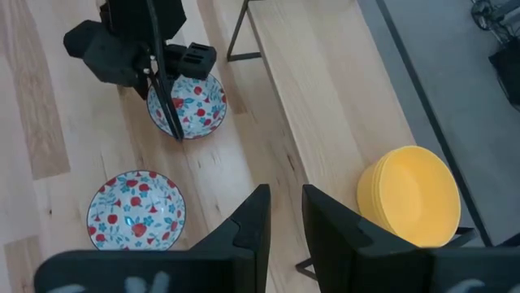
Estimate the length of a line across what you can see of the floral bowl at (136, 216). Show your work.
Real size ≈ 12.1 cm
Edges: (89, 209), (185, 210)
Apparent size = √((185 − 89)² + (210 − 209)²) = 96 px
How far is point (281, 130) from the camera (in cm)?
50.3
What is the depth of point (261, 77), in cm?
51.7
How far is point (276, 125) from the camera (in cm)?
50.2
